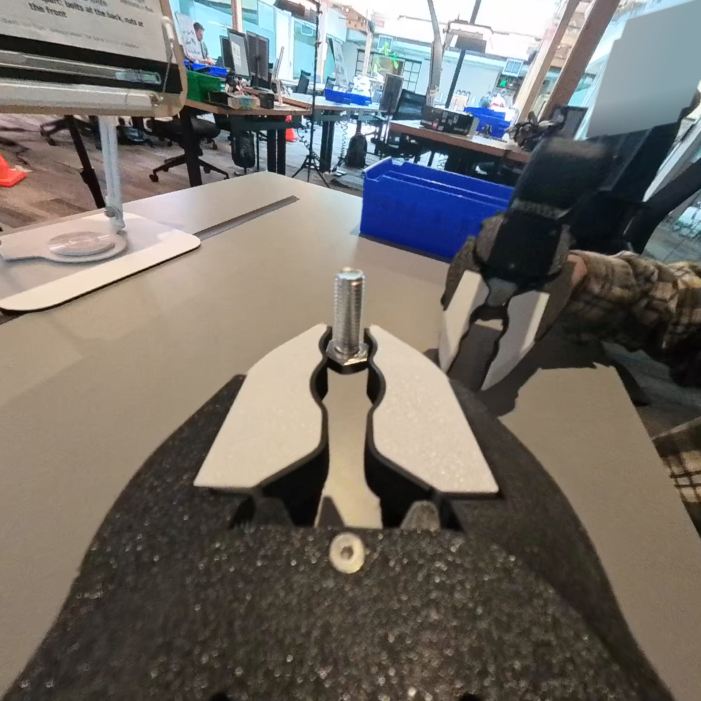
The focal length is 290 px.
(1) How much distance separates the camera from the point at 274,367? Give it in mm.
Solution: The depth is 98 mm.
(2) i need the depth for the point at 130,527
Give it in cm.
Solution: It's 5.5 cm away.
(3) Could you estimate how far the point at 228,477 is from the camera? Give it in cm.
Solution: The camera is 6.4 cm from the point at 228,477.
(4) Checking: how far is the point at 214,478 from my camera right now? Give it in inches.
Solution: Roughly 2.5 in.
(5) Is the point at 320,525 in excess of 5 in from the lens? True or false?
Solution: True
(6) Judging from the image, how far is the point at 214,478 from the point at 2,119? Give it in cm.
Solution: Roughly 535.0 cm in a straight line.
